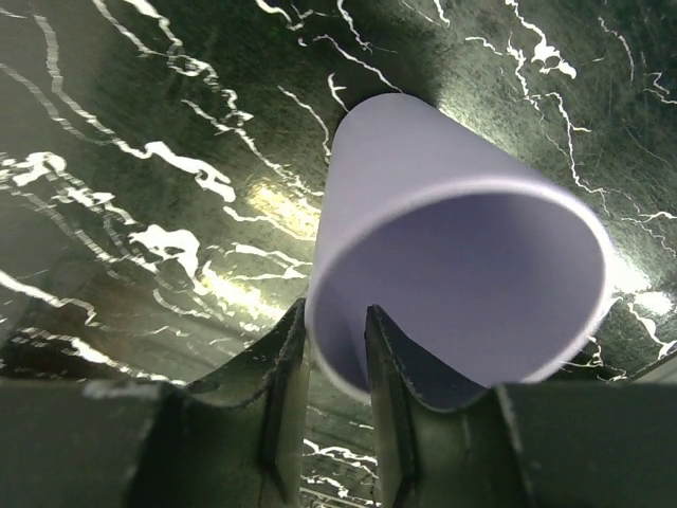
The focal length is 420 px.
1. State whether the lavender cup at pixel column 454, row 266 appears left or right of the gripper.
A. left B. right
B.
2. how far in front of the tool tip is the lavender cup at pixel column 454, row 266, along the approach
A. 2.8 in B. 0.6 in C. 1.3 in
C.
